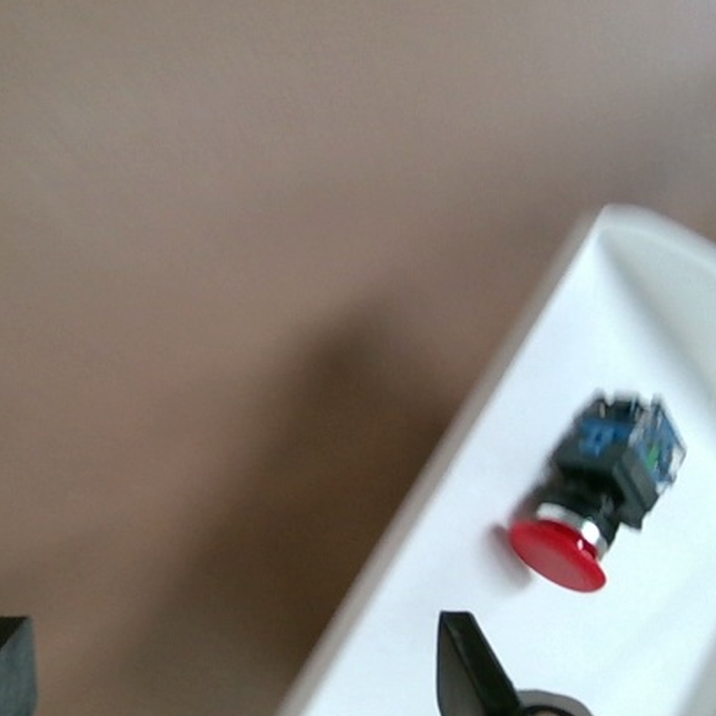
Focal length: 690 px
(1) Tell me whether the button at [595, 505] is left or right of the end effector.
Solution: Right.
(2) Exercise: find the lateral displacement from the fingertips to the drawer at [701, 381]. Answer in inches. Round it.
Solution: 9 in to the right.
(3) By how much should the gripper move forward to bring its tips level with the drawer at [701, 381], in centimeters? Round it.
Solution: Around 18 cm.
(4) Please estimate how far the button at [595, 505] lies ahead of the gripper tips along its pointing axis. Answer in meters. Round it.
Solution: Around 0.13 m.
